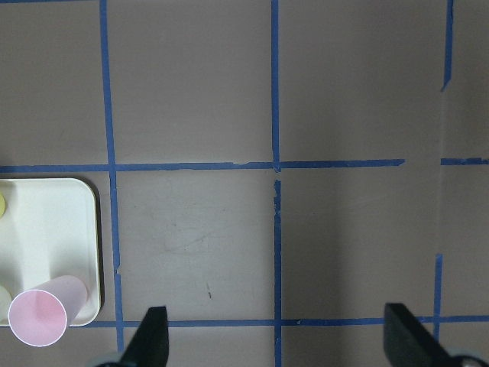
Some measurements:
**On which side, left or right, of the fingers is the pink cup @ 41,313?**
Relative to my fingers, the pink cup @ 41,313 is on my left.

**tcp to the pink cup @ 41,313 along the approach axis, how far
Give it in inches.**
The axial distance from the jaws to the pink cup @ 41,313 is 11.5 in.

